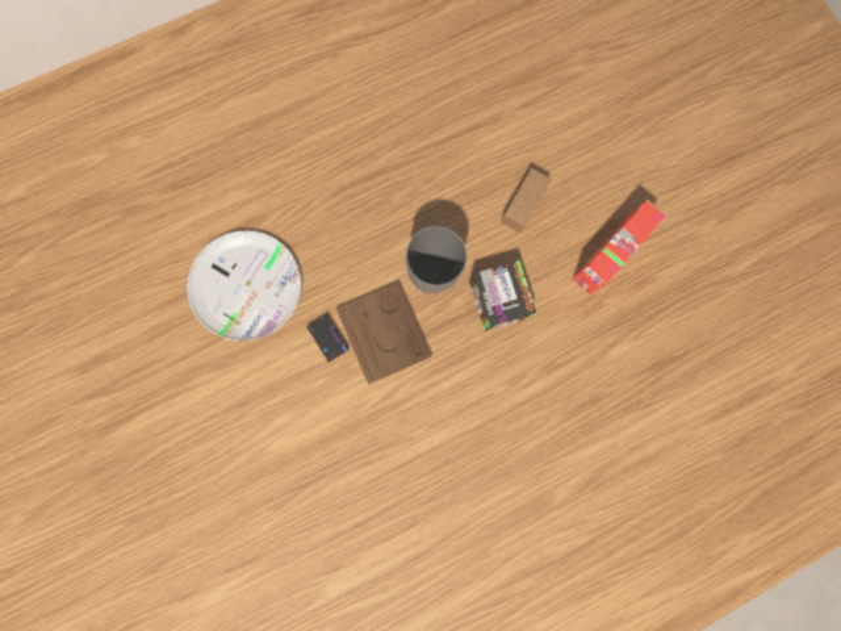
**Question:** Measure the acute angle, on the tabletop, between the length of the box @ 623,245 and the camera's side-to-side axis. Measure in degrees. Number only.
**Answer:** 48

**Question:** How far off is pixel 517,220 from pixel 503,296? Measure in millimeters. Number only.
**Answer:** 109

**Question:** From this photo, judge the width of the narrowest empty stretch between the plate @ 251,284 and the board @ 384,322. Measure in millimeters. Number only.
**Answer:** 49

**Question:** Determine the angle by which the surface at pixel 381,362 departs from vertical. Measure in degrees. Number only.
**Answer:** 90

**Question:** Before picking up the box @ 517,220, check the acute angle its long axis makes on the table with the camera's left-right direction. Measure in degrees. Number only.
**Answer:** 60

